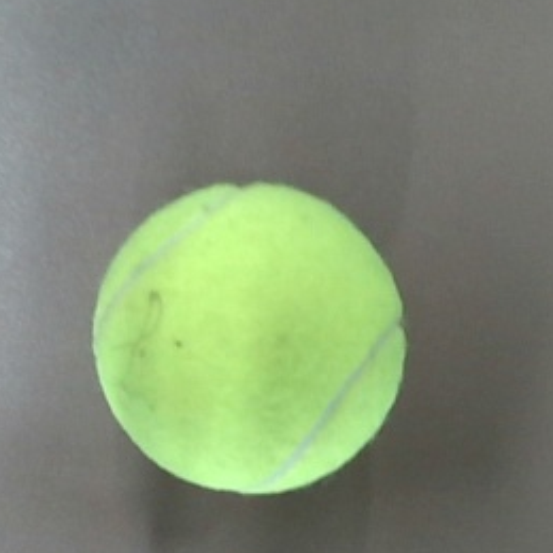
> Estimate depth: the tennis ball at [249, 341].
15.2 centimeters
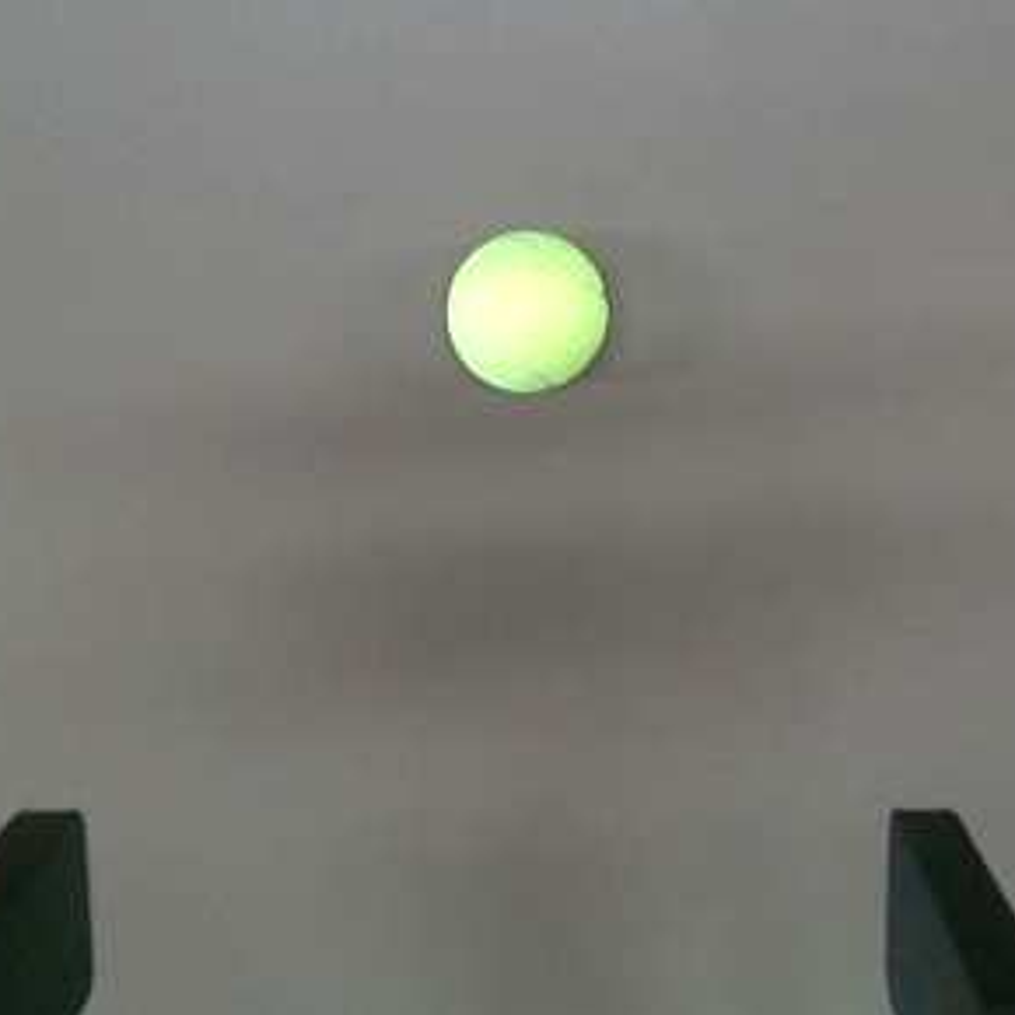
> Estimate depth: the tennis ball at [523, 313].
53.8 centimeters
